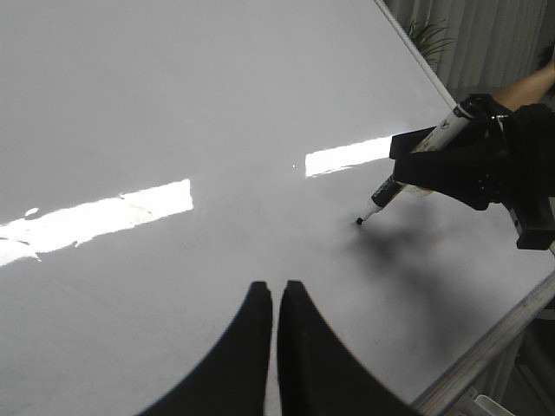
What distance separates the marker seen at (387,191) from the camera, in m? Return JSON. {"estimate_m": 0.354}
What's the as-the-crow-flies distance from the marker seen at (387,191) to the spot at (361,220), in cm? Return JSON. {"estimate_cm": 4.0}
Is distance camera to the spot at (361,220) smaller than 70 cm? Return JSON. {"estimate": true}
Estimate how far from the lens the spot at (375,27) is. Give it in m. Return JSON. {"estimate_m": 0.575}
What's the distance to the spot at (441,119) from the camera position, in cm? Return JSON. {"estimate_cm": 55.1}
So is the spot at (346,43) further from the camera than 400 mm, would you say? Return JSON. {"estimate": true}
